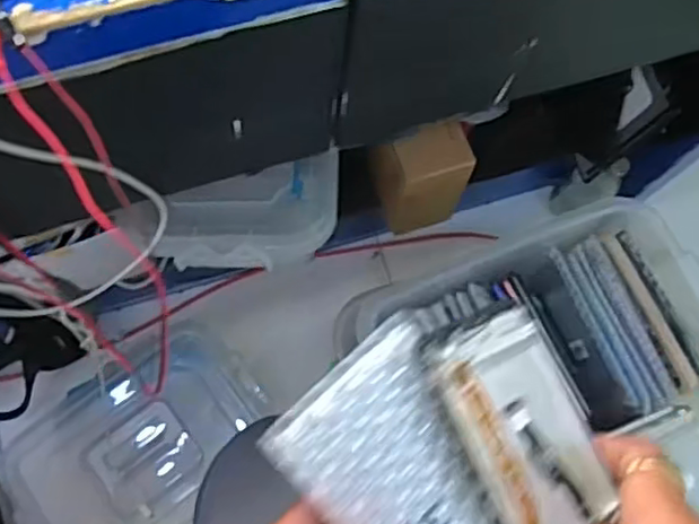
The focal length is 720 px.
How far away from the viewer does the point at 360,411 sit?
35.6 cm

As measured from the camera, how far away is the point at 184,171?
1.610ft

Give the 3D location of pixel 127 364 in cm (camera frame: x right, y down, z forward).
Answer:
(-30.3, 13.6, 95.4)

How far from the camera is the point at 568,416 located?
37.2cm

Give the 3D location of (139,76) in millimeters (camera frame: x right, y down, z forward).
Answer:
(-133, -116, 437)

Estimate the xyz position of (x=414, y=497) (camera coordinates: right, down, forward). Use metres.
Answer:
(0.029, 0.111, 0.350)

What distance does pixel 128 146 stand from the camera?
458 millimetres

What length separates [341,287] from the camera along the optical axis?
110.8cm

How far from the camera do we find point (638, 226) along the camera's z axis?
0.762 meters

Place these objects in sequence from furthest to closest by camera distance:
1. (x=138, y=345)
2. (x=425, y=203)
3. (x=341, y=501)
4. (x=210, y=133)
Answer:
1. (x=138, y=345)
2. (x=425, y=203)
3. (x=210, y=133)
4. (x=341, y=501)

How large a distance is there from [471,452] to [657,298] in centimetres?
47.9

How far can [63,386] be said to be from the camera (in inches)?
39.07

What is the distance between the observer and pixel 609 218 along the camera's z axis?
777mm

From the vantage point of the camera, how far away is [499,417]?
13.96 inches

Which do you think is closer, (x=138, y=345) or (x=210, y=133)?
(x=210, y=133)

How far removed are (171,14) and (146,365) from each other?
704 millimetres

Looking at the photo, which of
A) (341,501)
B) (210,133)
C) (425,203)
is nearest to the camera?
(341,501)

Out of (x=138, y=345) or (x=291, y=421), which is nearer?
(x=291, y=421)

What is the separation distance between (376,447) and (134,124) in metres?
0.254

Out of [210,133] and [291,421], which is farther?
[210,133]

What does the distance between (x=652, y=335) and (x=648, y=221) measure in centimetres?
11.5

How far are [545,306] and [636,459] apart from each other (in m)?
0.473

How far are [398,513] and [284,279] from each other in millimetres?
773
